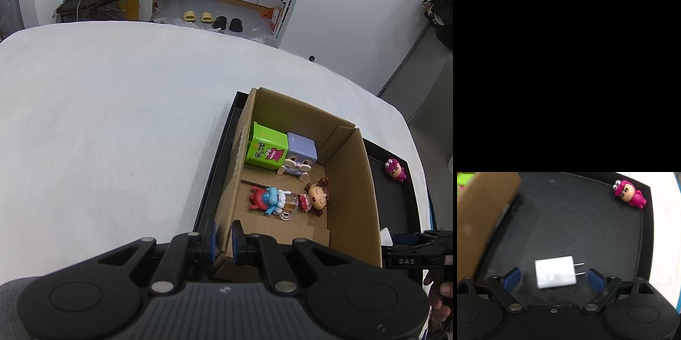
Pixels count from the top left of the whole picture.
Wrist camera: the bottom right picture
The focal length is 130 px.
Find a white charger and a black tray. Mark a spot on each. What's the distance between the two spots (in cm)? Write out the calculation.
White charger: at (555, 274), depth ≈ 14.6 cm
Black tray: at (584, 215), depth ≈ 19.3 cm
Difference across the image ≈ 9.1 cm
Depth difference = 19.3 − 14.6 = 4.7 cm
Total distance = √(difference across the image² + depth difference²) = √(9.1² + 4.7²) = 10.2 cm
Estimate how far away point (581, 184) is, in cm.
21.7
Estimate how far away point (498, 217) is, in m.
0.169
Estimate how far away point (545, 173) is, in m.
0.233
